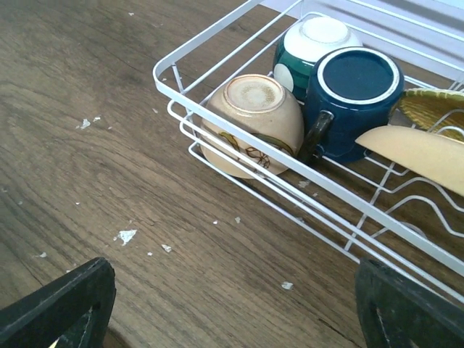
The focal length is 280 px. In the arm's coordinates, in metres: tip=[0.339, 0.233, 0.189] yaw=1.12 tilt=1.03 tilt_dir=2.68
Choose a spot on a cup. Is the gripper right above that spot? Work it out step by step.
Cup: pixel (357, 83)
Where the gripper would land: (229, 328)
Gap right in the picture ≈ 0.111 m
Gap up in the picture ≈ 0.185 m
Picture right, in the arm's axes = (cos(yaw), sin(yaw)) = (cos(1.12), sin(1.12)) = (0.436, 0.900)
Picture up, in the arm's axes = (-sin(yaw), cos(yaw)) = (-0.900, 0.436)
Move = gap right * picture right + gap up * picture up = 0.111 * (0.436, 0.900) + 0.185 * (-0.900, 0.436) = (-0.118, 0.181) m
Target = tip + move = (0.339, 0.233) + (-0.118, 0.181) = (0.221, 0.414) m
Length of the move = sqrt((-0.118)^2 + 0.181^2) = 0.216 m
Lined up (within 0.02 m)? 0.216 >= 0.02, so no
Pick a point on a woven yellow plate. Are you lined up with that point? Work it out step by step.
Woven yellow plate: pixel (425, 108)
Where the gripper would land: (229, 328)
Gap right in the picture ≈ 0.199 m
Gap up in the picture ≈ 0.194 m
Picture right, in the arm's axes = (cos(yaw), sin(yaw)) = (cos(1.12), sin(1.12)) = (0.436, 0.900)
Picture up, in the arm's axes = (-sin(yaw), cos(yaw)) = (-0.900, 0.436)
Move = gap right * picture right + gap up * picture up = 0.199 * (0.436, 0.900) + 0.194 * (-0.900, 0.436) = (-0.088, 0.264) m
Target = tip + move = (0.339, 0.233) + (-0.088, 0.264) = (0.251, 0.497) m
Length of the move = sqrt((-0.088)^2 + 0.264^2) = 0.278 m
Lined up (within 0.02 m)? 0.278 >= 0.02, so no
